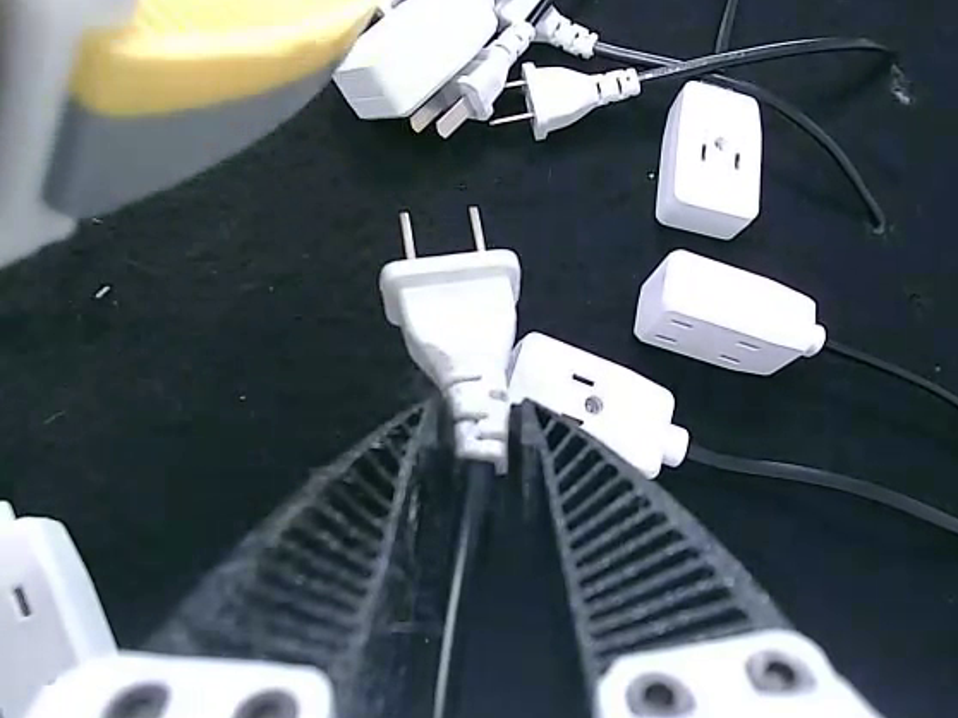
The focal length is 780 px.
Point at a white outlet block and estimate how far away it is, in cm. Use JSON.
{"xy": [728, 313], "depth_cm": 22.4}
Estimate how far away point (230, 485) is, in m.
0.206
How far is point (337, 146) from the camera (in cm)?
24.3
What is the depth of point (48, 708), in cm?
6.6
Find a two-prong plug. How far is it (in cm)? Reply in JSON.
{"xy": [450, 303], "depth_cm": 13.0}
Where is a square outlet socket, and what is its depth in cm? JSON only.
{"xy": [708, 162], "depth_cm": 25.1}
